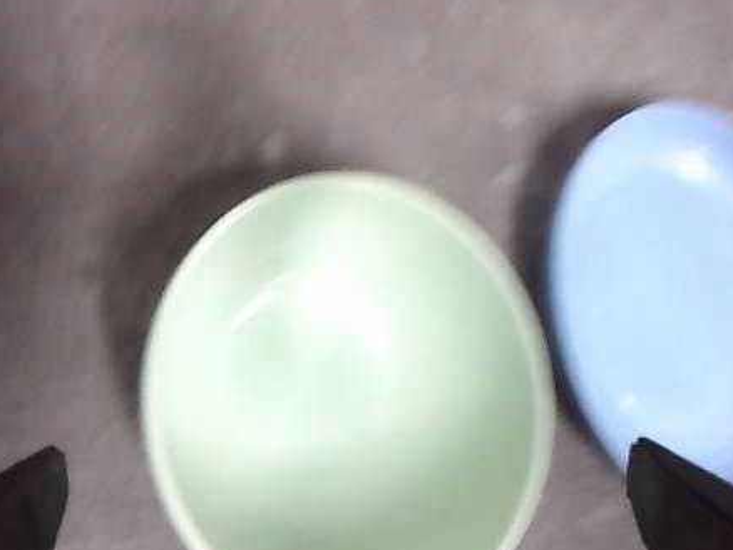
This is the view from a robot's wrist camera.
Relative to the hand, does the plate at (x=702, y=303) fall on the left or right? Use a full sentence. Relative to the gripper, the plate at (x=702, y=303) is on the right.
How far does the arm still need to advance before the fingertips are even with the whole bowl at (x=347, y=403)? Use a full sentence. For the fingertips to be even with the whole bowl at (x=347, y=403), the arm must advance 14 centimetres.
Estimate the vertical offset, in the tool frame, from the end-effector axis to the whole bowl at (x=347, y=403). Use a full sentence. The gripper's vertical error to the whole bowl at (x=347, y=403), expressed in its own frame, is 7 centimetres down.
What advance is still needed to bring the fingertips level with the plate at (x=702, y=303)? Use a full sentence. The remaining forward travel before the fingers are even with the plate at (x=702, y=303) is 25 centimetres.
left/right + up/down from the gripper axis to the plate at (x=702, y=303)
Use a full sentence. To line the gripper up with the plate at (x=702, y=303) in its own frame, it should move 18 centimetres right and 7 centimetres down.
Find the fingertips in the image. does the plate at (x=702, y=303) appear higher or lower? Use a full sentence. In the image, the plate at (x=702, y=303) appears higher than the fingertips.
